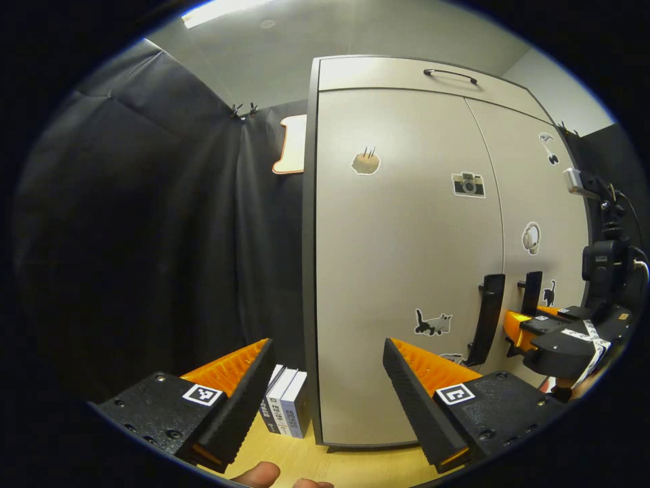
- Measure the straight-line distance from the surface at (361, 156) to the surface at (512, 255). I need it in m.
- It comes to 0.247 m.
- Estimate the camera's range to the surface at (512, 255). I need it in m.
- Approximately 0.204 m.
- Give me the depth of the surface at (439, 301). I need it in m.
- Roughly 0.228 m.
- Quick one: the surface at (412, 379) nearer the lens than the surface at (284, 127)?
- yep
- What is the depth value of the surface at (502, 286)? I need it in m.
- Around 0.180 m.
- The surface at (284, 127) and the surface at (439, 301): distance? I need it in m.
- About 0.822 m, straight-line.
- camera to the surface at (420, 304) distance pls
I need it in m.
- Approximately 0.232 m.
